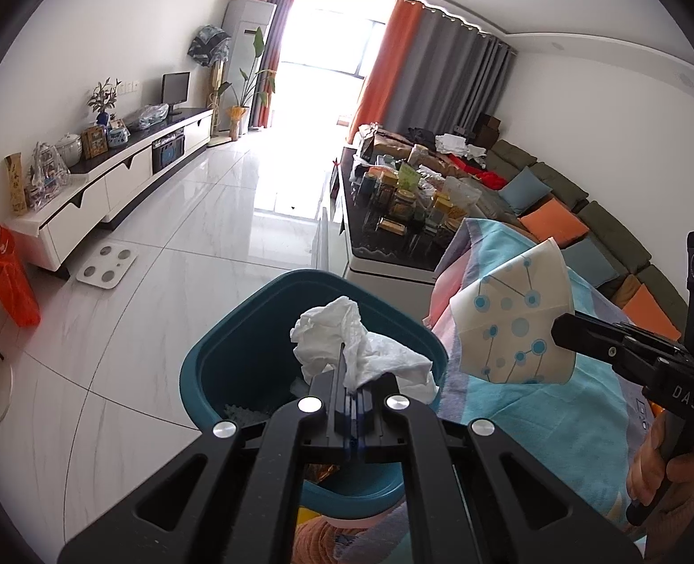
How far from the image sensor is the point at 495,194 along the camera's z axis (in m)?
1.964

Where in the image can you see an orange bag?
(11, 277)

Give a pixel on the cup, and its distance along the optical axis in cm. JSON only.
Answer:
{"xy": [512, 322], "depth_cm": 15.3}

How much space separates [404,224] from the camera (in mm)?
1006

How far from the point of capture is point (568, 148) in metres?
1.667

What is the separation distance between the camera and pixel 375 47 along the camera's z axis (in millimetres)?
2389

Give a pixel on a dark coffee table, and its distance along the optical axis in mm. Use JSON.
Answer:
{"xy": [392, 241], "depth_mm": 905}

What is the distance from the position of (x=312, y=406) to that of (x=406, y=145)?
249.8cm

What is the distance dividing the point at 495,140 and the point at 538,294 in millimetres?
3510

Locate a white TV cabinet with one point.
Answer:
(102, 184)

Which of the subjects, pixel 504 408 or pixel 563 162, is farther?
pixel 563 162

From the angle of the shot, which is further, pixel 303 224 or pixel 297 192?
pixel 297 192

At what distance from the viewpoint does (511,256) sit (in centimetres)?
33.2

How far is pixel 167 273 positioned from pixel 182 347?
40.5cm

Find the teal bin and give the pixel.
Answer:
(213,361)

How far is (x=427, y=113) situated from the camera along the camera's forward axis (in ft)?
9.519

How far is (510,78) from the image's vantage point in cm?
237.5

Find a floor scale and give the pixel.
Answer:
(106,270)

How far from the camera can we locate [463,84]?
102.15 inches

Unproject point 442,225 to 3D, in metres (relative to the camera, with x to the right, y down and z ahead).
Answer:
(0.350, -0.208, 0.953)

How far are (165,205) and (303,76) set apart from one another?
2585 millimetres

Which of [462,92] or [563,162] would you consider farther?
[462,92]

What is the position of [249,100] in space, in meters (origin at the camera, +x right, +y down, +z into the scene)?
(-1.124, -2.063, 2.478)
